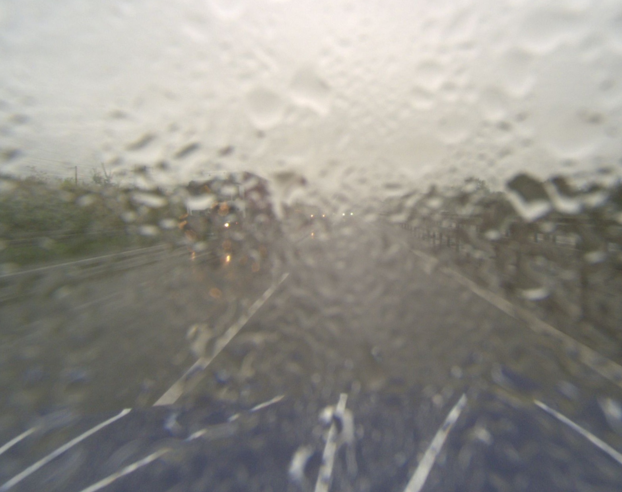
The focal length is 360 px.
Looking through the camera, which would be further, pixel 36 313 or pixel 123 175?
pixel 123 175

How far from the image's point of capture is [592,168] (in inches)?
80.5

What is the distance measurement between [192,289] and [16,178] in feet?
74.4

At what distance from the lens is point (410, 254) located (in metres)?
12.6

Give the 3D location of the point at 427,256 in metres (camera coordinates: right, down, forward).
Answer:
(3.92, 0.35, 11.73)

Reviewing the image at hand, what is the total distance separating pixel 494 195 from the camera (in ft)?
220

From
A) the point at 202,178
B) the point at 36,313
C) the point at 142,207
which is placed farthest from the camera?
the point at 142,207

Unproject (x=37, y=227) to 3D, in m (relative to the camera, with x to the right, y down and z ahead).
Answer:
(-13.79, -1.09, 20.00)

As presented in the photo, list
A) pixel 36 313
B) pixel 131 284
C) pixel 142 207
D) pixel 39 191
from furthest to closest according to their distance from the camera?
pixel 142 207 → pixel 39 191 → pixel 131 284 → pixel 36 313

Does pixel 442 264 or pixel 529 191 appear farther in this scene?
pixel 529 191

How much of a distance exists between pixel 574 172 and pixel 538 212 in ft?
197

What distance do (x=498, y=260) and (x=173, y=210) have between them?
33.5 m

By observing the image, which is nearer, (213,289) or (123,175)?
(213,289)

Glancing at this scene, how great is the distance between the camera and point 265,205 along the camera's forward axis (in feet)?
89.4

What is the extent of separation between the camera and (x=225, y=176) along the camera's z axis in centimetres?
1994

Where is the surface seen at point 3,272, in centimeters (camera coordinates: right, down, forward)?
(-1062, 84, 1397)

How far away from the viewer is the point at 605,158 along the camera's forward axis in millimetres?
2007

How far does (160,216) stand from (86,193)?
21.6ft

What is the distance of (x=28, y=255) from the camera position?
580 inches

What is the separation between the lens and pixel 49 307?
6953 mm

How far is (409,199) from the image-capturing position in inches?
121

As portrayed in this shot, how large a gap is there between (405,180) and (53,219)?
2373 cm

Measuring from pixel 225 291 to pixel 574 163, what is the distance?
22.6 ft
